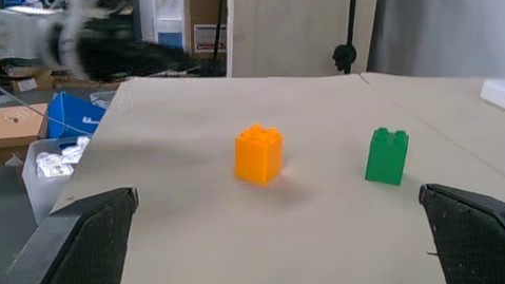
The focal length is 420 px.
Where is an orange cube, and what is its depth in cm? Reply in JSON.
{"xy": [257, 145], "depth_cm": 34.3}
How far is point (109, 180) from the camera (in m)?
0.352
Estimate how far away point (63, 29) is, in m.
0.370
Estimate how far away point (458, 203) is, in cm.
8.7
